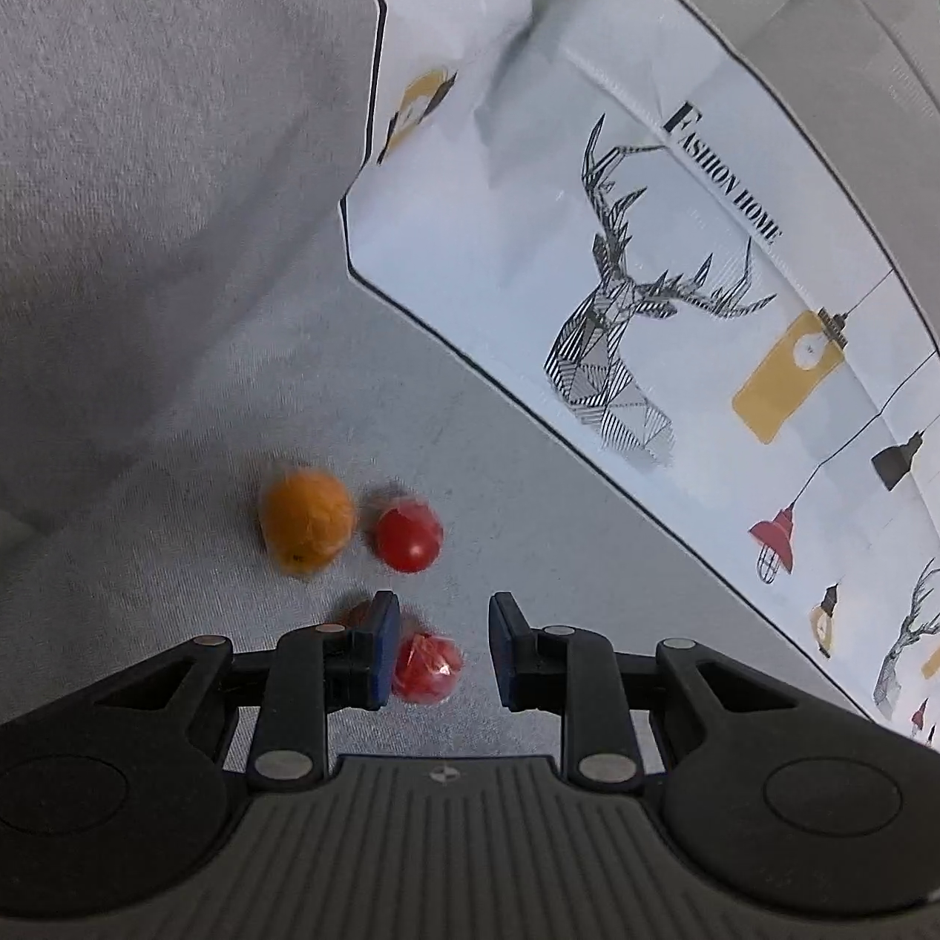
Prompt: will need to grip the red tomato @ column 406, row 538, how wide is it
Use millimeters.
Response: I'd put it at 32 millimeters.

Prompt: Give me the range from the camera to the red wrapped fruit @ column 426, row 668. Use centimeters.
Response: Its depth is about 21.2 centimeters.

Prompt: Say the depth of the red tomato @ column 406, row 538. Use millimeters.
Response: Close to 232 millimeters.

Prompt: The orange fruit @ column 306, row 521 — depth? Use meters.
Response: That's 0.199 meters.

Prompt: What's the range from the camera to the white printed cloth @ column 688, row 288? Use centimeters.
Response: It's 36.3 centimeters away.

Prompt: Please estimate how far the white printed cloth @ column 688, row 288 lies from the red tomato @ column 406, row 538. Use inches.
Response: Approximately 11.2 inches.

